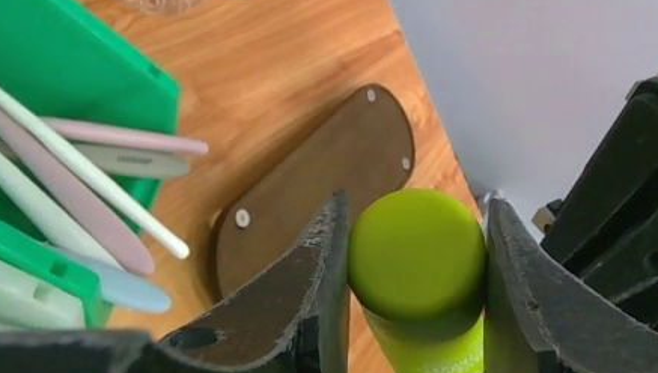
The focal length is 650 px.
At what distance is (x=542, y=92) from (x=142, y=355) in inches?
31.62

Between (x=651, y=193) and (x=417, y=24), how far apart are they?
632 mm

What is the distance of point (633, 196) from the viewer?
0.716ft

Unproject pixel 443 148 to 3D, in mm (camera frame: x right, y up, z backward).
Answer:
(138, 46, -768)

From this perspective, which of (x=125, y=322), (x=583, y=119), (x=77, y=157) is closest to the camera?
(x=77, y=157)

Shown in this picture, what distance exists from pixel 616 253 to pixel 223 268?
0.27m

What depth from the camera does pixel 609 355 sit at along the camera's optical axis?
0.214 feet

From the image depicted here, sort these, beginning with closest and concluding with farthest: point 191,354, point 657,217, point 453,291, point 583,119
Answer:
point 191,354 < point 453,291 < point 657,217 < point 583,119

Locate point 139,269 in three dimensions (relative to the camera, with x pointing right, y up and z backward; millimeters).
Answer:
(-90, -40, -339)

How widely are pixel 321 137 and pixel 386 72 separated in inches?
7.49

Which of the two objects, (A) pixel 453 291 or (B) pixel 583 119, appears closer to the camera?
(A) pixel 453 291

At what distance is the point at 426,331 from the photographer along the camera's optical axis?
12.3 centimetres

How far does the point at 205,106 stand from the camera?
1.570 feet

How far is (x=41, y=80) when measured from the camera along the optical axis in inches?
13.81

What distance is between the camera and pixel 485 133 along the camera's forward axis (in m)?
0.84

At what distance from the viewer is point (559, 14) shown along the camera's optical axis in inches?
28.57

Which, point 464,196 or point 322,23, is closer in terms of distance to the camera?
point 322,23

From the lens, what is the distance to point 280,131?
53.9 cm

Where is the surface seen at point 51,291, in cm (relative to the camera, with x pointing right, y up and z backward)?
(-10.9, -4.1, -28.4)

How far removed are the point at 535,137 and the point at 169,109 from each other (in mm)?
572

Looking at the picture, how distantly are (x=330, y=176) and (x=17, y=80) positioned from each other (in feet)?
0.81

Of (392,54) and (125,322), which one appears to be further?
(392,54)

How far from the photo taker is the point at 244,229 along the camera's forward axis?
0.45 meters
